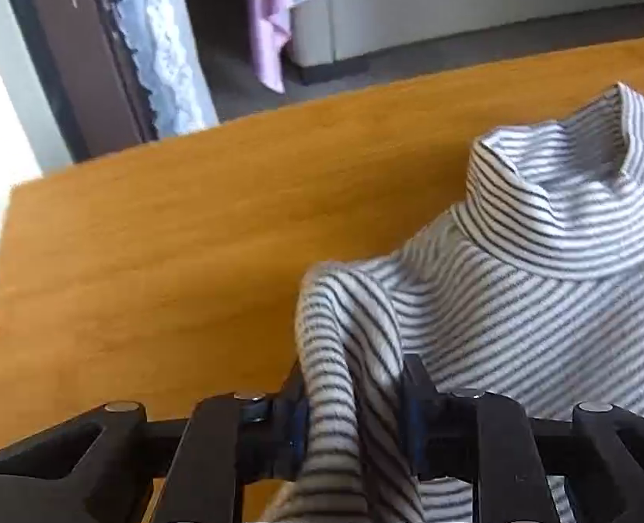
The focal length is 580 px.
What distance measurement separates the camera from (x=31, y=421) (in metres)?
0.181

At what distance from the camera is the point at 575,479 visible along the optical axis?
0.084 meters

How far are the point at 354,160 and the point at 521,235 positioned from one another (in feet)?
0.329

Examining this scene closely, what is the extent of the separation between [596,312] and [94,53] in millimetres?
404

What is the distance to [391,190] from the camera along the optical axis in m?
0.237

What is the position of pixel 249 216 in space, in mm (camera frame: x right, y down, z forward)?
(-30, -18, 236)

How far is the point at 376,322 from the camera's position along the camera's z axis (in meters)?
0.143

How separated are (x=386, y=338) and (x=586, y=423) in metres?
0.060

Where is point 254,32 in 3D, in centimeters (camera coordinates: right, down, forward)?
(-12.6, -41.7, 100.7)

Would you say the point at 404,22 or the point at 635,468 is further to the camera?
the point at 404,22

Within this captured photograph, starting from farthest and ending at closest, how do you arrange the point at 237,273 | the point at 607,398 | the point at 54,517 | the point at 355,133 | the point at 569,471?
the point at 355,133 → the point at 237,273 → the point at 607,398 → the point at 569,471 → the point at 54,517

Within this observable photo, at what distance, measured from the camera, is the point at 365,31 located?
1.107 m

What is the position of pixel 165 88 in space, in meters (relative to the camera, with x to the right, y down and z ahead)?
(-0.193, -0.209, 0.674)

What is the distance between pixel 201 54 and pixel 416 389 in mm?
1311

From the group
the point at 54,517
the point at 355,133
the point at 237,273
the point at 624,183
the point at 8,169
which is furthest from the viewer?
the point at 8,169

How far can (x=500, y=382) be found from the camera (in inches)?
5.95

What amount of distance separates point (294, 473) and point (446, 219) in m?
0.106

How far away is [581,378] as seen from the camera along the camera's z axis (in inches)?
5.96

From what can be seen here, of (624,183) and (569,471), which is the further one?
(624,183)

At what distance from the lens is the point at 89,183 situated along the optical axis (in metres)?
0.267

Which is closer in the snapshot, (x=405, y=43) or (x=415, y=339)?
(x=415, y=339)

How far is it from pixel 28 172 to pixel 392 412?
335 millimetres

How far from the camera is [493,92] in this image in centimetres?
27.7
